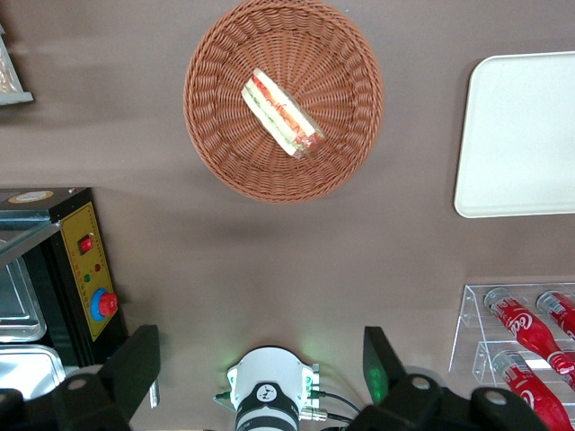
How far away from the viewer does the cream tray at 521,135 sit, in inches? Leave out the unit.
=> 22.6
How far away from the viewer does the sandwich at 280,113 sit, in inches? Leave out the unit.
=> 18.6
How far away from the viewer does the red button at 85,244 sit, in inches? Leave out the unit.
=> 23.1
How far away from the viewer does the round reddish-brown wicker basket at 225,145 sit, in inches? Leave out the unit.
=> 22.3
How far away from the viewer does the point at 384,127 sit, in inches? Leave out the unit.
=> 22.6
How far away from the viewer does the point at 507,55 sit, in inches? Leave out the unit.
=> 20.8
